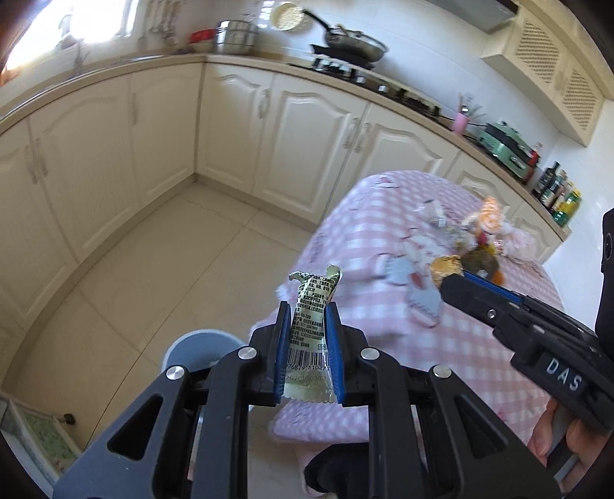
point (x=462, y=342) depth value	16.7 cm
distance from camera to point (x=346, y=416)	25.5 cm
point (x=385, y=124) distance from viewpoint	80.0 cm
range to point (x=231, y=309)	88.6 cm
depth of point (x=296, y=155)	102.4 cm
